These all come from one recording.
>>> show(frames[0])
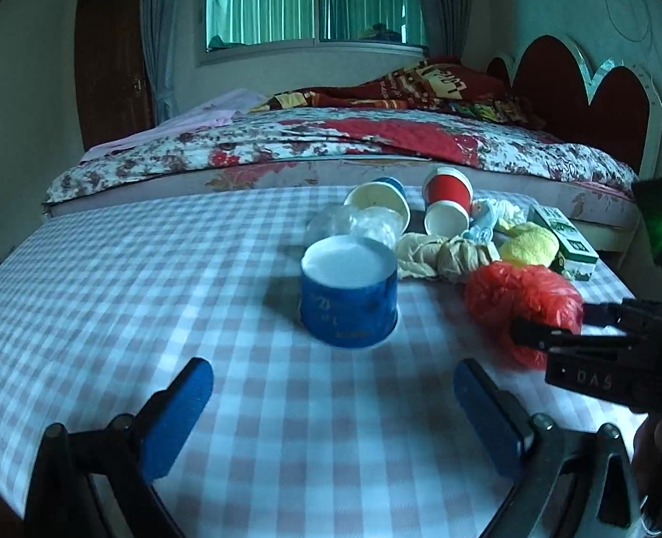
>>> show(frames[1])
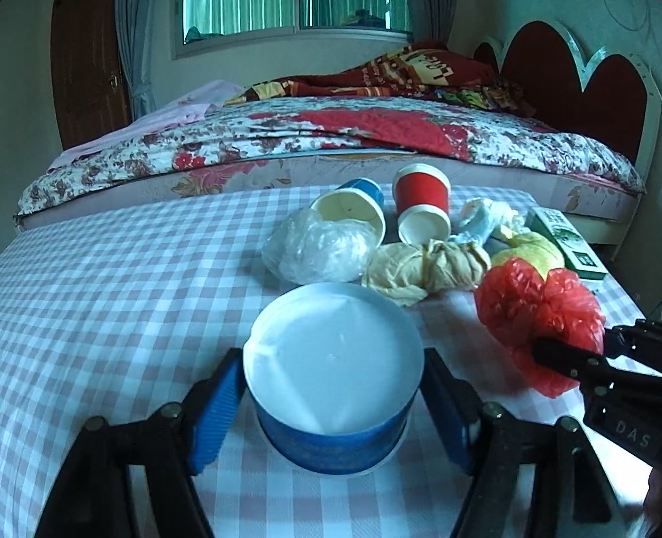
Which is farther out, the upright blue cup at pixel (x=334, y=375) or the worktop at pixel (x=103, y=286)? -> The worktop.
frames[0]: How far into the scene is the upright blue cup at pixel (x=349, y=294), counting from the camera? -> 6.9 inches.
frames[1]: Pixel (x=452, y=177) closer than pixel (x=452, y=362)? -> Nope.
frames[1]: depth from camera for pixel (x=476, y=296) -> 7.0 inches.
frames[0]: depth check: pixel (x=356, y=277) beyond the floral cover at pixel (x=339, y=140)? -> Nope.
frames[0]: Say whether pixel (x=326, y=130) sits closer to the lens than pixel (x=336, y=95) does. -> Yep.
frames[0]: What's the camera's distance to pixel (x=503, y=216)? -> 12.5 inches.
